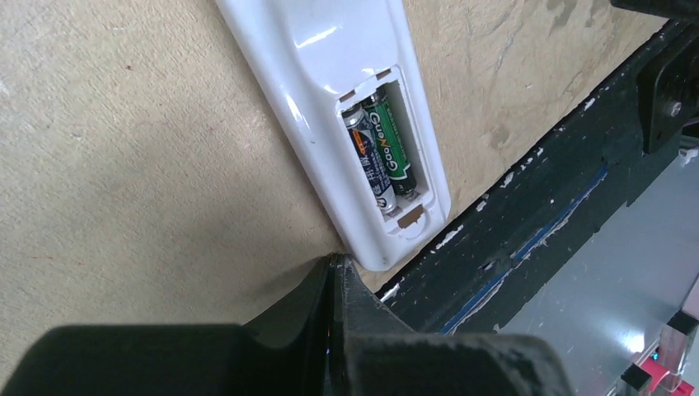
camera to point x=335, y=233 distance pls
(Unit: millimetres) Return JSON.
Answer: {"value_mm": 148}
camera to point x=264, y=144 distance pls
(Unit: millimetres) Return JSON.
Answer: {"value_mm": 117}
camera to point x=389, y=327 distance pls
(Unit: millimetres) Return JSON.
Answer: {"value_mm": 77}
camera to point x=192, y=202 distance pls
(Unit: millimetres) Return JSON.
Answer: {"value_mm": 112}
camera to point x=641, y=240 distance pls
(Unit: millimetres) Return JSON.
Answer: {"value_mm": 329}
